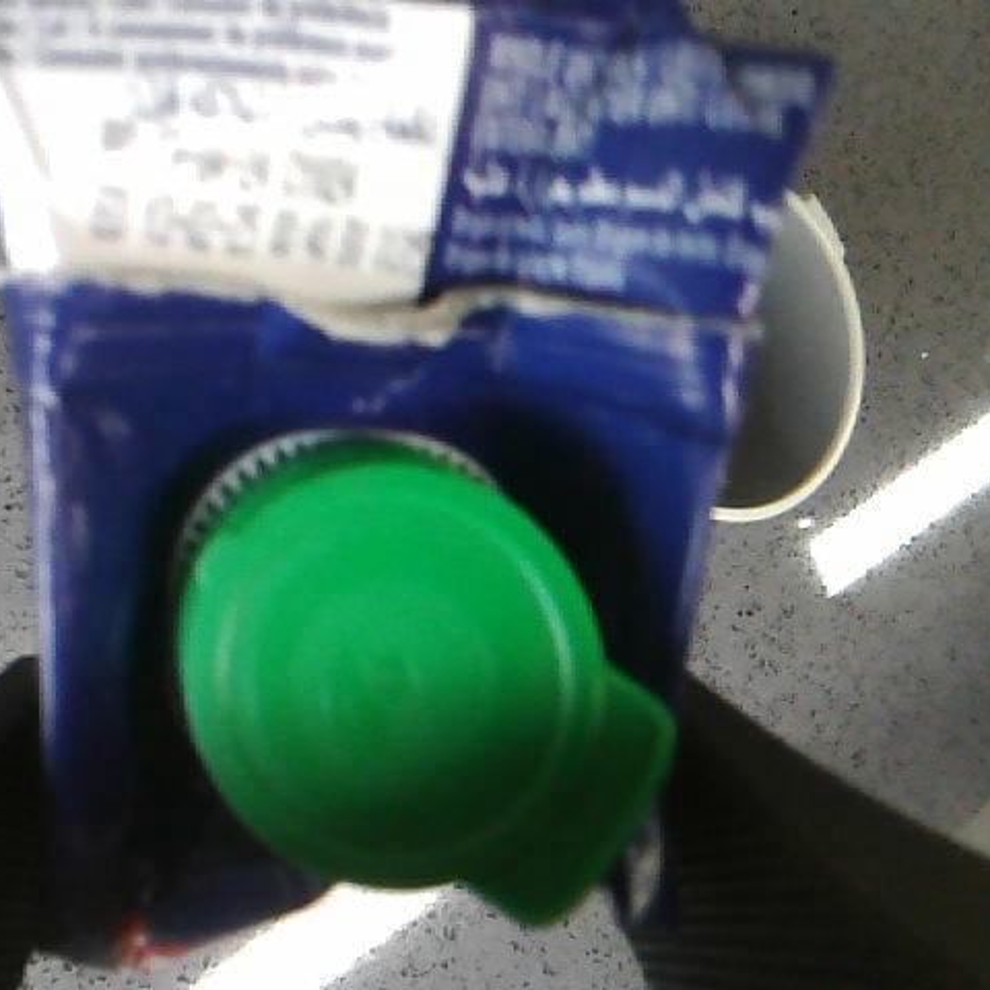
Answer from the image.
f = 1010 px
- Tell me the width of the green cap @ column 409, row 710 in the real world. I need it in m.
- 0.041 m.
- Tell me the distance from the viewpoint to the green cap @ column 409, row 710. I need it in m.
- 0.072 m.
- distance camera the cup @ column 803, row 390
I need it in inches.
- 9.9 in.
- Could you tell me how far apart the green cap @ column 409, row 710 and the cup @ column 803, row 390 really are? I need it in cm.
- 21.1 cm.
